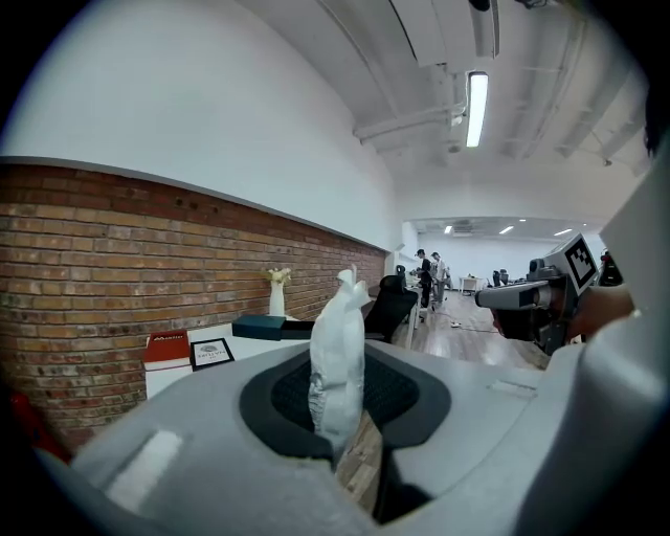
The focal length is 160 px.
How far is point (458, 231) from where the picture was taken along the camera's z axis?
548.4 cm

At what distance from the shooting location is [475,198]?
89.64 inches

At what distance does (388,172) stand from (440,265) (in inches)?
107.43

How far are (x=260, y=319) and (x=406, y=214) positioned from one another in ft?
10.578

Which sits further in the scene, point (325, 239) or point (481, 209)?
point (481, 209)

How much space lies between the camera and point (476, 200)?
2263 mm

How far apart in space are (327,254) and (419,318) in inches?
107.88

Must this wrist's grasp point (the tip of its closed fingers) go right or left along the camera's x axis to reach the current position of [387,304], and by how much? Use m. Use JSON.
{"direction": "right", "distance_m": 0.469}

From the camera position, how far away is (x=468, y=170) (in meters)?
2.345

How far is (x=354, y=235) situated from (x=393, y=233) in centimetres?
171.6

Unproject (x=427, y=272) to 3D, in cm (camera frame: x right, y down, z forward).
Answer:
(212.2, 18.2, 344.6)

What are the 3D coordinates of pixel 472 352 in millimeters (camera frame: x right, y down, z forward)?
(1878, 1221, 1638)

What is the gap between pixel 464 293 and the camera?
5.568 metres

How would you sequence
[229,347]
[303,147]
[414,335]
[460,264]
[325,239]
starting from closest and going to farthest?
[229,347] → [303,147] → [325,239] → [414,335] → [460,264]

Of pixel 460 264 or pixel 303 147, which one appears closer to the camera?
pixel 303 147

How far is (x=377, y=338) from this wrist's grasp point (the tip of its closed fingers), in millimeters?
1076

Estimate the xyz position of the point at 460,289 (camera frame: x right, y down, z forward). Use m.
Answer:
(5.125, 1.028, 5.635)

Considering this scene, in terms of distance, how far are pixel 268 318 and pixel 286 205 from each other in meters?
0.690

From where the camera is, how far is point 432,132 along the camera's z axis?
67.50 inches

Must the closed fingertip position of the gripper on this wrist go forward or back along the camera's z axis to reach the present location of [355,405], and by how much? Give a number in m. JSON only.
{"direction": "back", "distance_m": 0.030}

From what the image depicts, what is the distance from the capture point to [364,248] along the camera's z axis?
91.82 inches

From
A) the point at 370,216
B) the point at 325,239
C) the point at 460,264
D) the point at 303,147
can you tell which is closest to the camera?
the point at 303,147

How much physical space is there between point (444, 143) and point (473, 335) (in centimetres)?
318.3

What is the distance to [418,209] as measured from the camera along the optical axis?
2904mm

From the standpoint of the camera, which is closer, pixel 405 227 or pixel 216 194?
pixel 216 194

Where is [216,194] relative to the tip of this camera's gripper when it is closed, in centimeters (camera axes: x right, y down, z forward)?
(-60.0, -39.8, 50.7)

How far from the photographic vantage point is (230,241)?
79.3 centimetres
